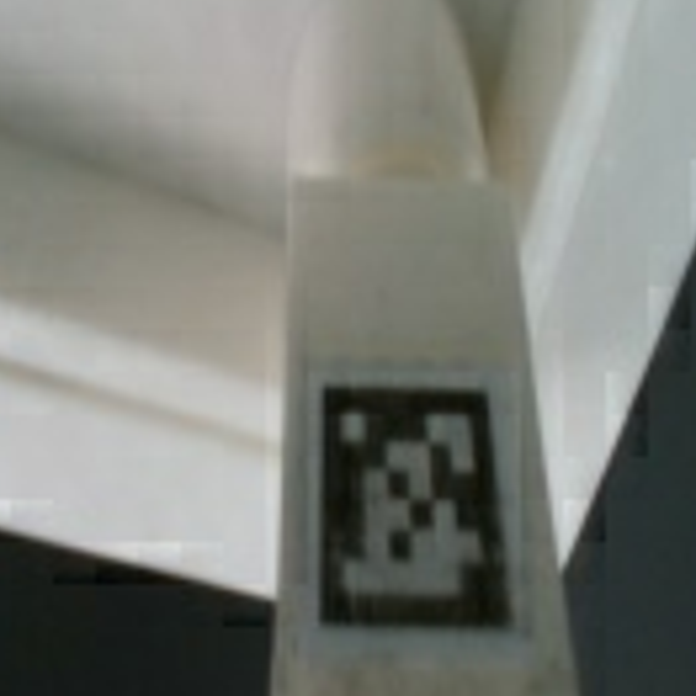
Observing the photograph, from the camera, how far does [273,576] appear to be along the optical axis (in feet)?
0.52

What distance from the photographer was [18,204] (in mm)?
145

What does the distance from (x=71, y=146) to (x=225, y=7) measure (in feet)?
0.11

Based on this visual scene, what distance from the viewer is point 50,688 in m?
0.21

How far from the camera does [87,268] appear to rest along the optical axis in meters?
0.14

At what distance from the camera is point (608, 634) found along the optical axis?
21.4 cm

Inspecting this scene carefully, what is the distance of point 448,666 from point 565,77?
6.1cm

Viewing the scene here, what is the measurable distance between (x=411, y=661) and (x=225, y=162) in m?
0.09

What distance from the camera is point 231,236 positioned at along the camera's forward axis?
157 mm

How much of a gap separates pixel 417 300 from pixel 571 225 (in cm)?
3.7

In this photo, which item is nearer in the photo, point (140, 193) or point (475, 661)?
point (475, 661)

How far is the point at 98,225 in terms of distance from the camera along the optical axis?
0.486 ft

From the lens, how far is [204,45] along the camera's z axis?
14.6cm

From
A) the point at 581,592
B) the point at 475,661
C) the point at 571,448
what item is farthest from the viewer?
the point at 581,592

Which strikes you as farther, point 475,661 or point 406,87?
point 406,87

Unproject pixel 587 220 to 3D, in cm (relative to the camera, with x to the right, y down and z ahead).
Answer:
(3.7, -1.1, 13.0)

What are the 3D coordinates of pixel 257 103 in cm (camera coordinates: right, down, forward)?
(-1.6, -2.4, 15.0)

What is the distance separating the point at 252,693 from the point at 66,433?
0.288 feet

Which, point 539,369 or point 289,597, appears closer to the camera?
point 289,597

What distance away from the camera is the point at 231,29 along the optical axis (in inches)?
5.70

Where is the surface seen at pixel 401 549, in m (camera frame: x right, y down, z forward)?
(0.006, 0.012, 0.089)

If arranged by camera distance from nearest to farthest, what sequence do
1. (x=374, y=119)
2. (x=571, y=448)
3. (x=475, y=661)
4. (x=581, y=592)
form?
(x=475, y=661) < (x=374, y=119) < (x=571, y=448) < (x=581, y=592)
